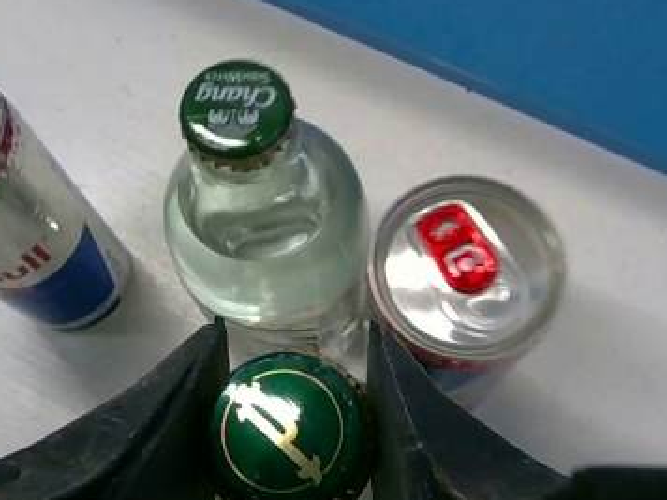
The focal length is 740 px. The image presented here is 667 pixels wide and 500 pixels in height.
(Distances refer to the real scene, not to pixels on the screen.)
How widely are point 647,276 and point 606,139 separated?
2.65 inches

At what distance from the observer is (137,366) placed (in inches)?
12.61

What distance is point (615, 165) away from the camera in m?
0.348

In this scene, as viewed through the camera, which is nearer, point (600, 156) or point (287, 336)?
point (287, 336)

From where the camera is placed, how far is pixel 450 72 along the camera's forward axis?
0.363 meters

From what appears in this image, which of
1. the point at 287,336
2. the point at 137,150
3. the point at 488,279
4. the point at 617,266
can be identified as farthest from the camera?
the point at 137,150

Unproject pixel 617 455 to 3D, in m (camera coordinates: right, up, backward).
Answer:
(0.116, -0.084, -0.301)

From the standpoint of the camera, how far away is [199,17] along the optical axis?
0.386 metres

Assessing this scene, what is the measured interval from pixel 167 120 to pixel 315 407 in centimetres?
28.9

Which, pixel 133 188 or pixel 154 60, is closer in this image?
pixel 133 188

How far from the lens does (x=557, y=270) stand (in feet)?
0.630

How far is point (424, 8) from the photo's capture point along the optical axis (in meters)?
0.374

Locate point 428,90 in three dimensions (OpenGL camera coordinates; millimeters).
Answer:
(47, 79, -366)

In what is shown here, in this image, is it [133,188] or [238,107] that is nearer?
[238,107]

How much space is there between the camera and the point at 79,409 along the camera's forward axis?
0.315m

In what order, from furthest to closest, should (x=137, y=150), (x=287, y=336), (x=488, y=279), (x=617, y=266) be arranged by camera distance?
(x=137, y=150), (x=617, y=266), (x=287, y=336), (x=488, y=279)

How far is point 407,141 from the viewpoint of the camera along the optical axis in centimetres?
35.6

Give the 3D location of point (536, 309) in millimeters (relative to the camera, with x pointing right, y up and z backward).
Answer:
(52, -15, -189)

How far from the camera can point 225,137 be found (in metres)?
0.168

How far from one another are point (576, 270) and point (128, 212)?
0.207 m

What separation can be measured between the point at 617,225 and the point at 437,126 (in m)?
0.095

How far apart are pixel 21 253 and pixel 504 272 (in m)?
0.159

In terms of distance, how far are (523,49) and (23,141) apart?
24.3cm
